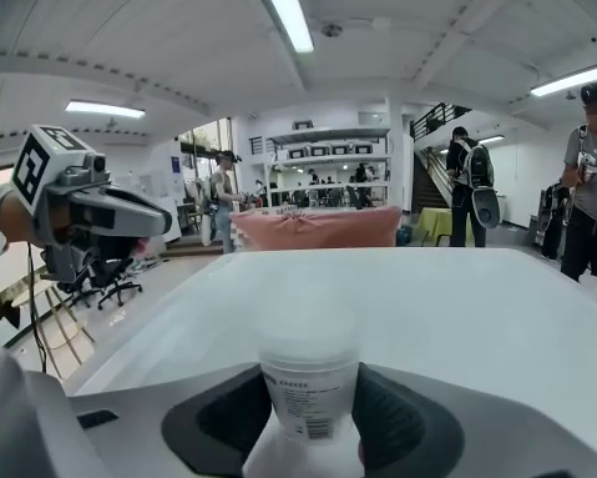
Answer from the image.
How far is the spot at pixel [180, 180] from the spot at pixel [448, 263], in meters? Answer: 7.036 m
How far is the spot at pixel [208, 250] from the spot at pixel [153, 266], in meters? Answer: 1.405 m
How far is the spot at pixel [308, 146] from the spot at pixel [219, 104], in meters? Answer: 2.350 m
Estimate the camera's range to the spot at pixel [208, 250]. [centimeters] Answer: 397.2 cm
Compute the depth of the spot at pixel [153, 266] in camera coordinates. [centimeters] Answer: 378.2 cm
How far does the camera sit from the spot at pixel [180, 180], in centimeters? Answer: 567.2 cm
